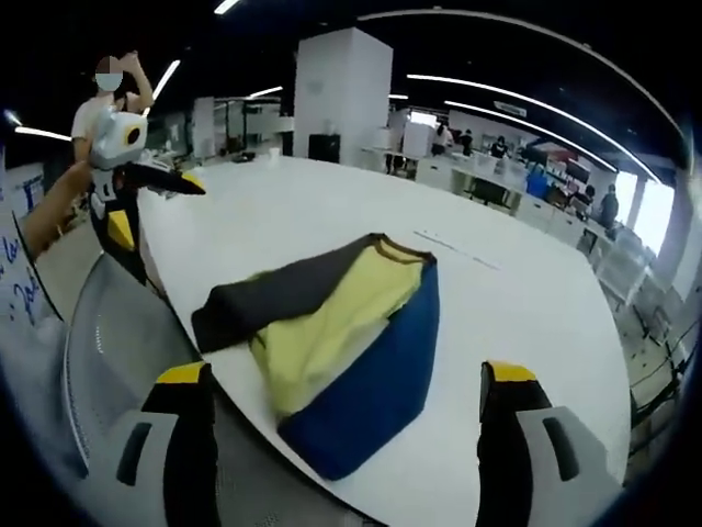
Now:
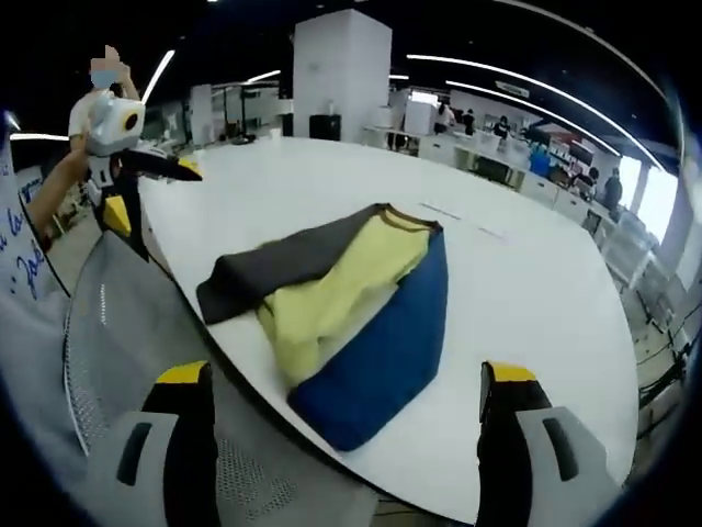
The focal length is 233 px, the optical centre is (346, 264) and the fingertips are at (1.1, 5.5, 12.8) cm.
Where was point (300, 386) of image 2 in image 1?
[290, 418]
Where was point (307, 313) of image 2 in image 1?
[299, 347]
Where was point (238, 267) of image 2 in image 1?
[232, 298]
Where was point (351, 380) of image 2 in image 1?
[340, 413]
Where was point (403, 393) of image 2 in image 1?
[390, 426]
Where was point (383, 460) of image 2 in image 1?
[370, 487]
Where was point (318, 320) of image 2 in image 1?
[310, 353]
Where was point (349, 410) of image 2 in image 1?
[338, 441]
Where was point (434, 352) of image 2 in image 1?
[422, 388]
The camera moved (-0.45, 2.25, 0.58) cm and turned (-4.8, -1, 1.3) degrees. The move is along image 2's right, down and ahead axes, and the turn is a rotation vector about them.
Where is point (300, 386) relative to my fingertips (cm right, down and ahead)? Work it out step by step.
Same point in image 1: (290, 418)
Lens distortion: too large to triangulate
Estimated depth ≈ 21.3 cm
Right of the camera ≈ -4.8 cm
Down from the camera ≈ 12.6 cm
From the fingertips = (right, down, depth) - fingertips = (-4.8, 12.6, 21.3) - (1.1, 5.5, 12.8) = (-5.9, 7.1, 8.5) cm
Would the fingertips close on that exact spot? no
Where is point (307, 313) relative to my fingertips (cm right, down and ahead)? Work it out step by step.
Same point in image 1: (299, 347)
Lens distortion: too large to triangulate
Estimated depth ≈ 25.6 cm
Right of the camera ≈ -4.4 cm
Down from the camera ≈ 5.5 cm
From the fingertips = (right, down, depth) - fingertips = (-4.4, 5.5, 25.6) - (1.1, 5.5, 12.8) = (-5.5, 0.0, 12.8) cm
Would the fingertips close on that exact spot? no
